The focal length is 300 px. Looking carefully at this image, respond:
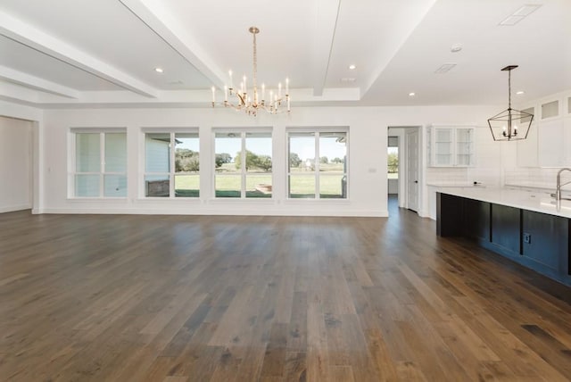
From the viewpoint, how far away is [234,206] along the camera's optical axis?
7934 millimetres

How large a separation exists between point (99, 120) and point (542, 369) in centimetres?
944

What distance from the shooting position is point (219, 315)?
2422 mm

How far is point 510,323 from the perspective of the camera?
7.42ft

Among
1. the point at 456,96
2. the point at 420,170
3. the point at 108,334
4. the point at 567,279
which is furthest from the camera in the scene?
the point at 420,170

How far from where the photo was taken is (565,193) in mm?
5582

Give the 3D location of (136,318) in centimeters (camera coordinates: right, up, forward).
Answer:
(-118, -101, 238)

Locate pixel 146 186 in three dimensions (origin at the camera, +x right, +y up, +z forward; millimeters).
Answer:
(-3793, 110, 8227)

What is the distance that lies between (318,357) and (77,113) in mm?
8971

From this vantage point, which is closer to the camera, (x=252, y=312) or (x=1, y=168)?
(x=252, y=312)

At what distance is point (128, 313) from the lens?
2.46m

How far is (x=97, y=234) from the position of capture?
5523 millimetres

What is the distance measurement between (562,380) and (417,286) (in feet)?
4.59

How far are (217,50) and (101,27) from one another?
62.2 inches

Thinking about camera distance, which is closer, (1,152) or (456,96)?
(456,96)

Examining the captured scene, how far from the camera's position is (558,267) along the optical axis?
2.95m

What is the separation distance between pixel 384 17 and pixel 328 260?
308 cm

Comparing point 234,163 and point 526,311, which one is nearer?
point 526,311

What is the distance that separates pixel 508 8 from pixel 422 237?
344 cm

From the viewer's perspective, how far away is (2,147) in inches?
335

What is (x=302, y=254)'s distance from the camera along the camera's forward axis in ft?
13.7

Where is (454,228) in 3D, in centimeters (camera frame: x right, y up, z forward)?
(291, -65, 518)

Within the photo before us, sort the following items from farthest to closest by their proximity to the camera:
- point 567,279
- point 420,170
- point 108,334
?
point 420,170 → point 567,279 → point 108,334
